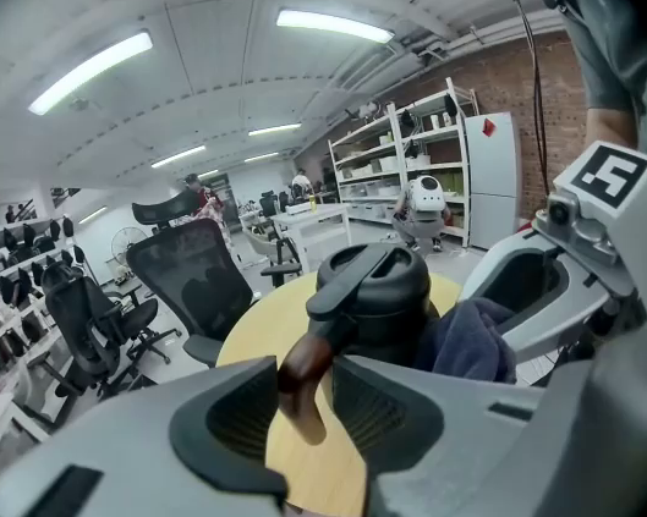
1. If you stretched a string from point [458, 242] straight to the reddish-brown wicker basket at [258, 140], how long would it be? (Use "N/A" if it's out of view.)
N/A
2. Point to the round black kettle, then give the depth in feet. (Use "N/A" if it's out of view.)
[373, 296], 0.4 ft
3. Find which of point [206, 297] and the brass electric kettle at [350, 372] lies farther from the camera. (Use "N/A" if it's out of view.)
N/A
